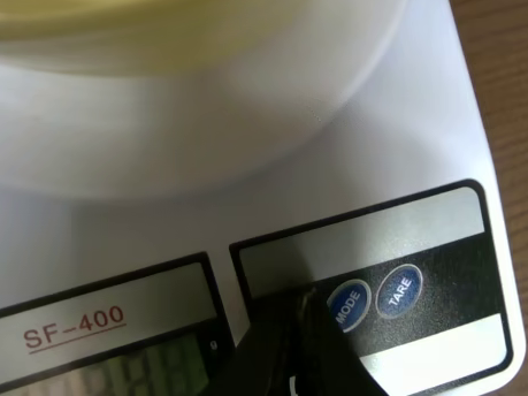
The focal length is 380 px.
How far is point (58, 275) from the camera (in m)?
0.086
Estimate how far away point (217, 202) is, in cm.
9.1
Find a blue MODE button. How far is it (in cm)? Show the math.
Pixel: (350, 299)
Endpoints: (336, 288), (364, 317)
Size in the image = sqrt((364 - 336)^2 + (317 - 288)^2) = 40 px
Actual size ≈ 1.1 cm
Depth = focal length * actual size / size in the image = 380 * 1.1 / 40 = 10.5 cm
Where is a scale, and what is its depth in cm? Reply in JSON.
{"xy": [93, 298], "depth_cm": 8.7}
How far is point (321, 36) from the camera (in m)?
0.093
